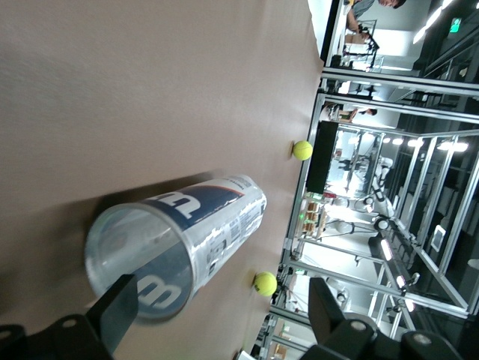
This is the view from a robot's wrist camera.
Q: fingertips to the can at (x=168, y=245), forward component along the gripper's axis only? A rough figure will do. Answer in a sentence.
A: The forward offset of the can at (x=168, y=245) from the gripper's fingertips along the tool axis is 2 in.
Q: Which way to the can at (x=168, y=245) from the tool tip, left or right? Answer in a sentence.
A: The can at (x=168, y=245) lies to the gripper's left.
